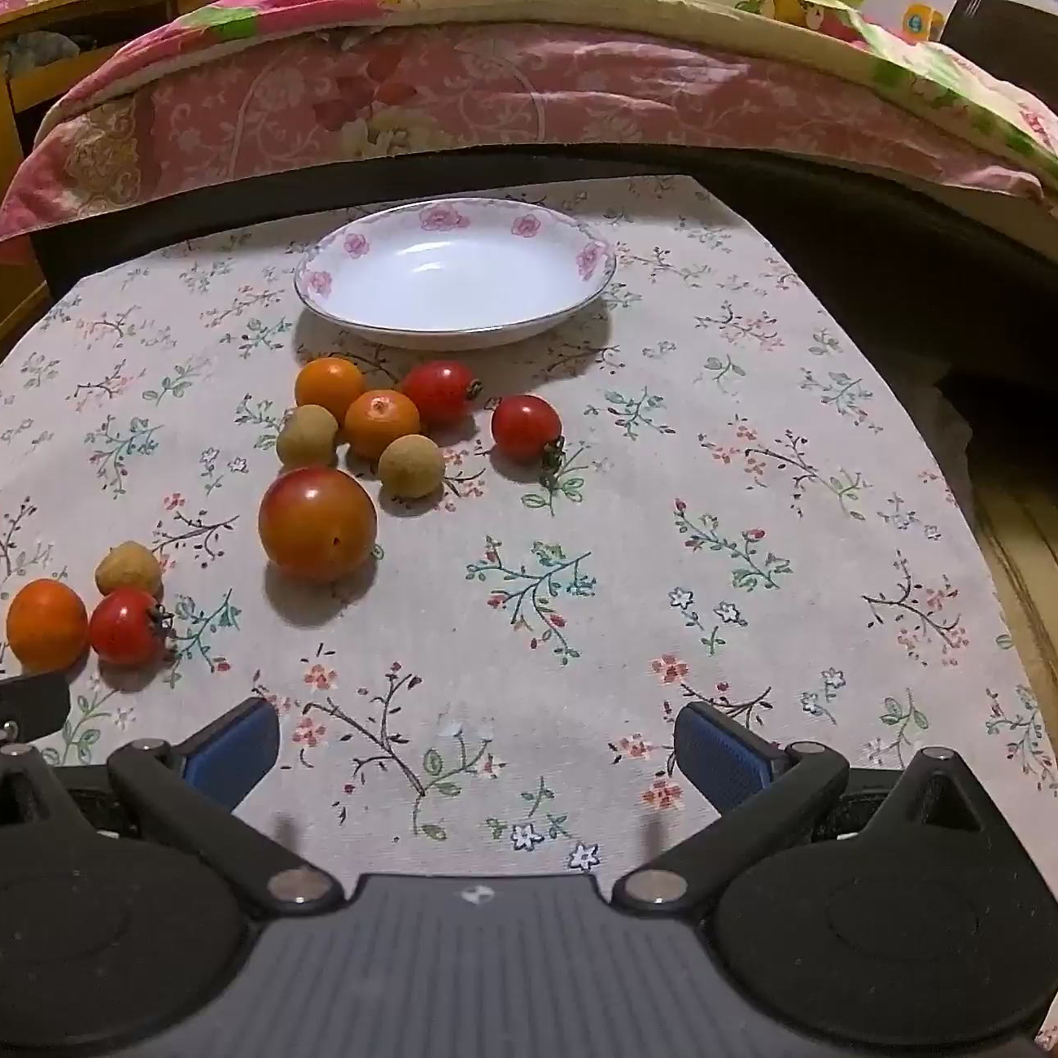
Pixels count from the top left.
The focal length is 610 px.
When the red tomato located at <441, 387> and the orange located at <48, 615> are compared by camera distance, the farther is the red tomato.
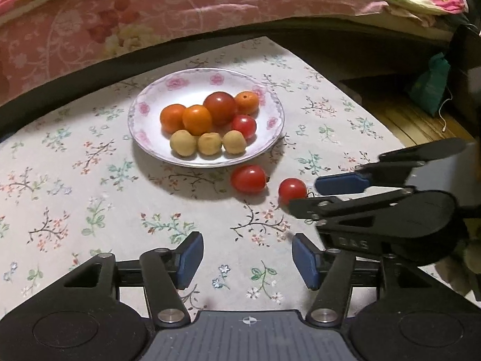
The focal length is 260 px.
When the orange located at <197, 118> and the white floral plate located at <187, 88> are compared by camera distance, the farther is the white floral plate.
